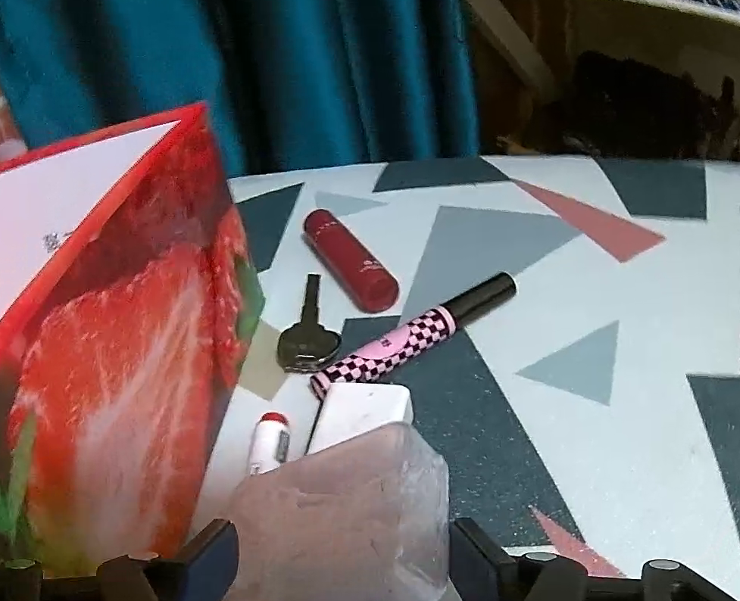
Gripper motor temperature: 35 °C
Which one is deeper in the image, the point at (x=591, y=342) or the point at (x=6, y=88)?
the point at (x=6, y=88)
Q: distance between the point at (x=1, y=559) and the red lipstick at (x=350, y=260)?
0.27 meters
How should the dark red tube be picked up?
Grip gently across its middle.
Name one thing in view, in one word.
Key
Who's farther from the camera here, the pink checked pen at (x=413, y=331) or the point at (x=2, y=57)?
the point at (x=2, y=57)
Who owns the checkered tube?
Can't tell from a photo.
does the camera sit more than 0.66 meters from the red lipstick at (x=350, y=260)
Reply YES or NO.
NO
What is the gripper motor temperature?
The gripper motor temperature is 35 °C.
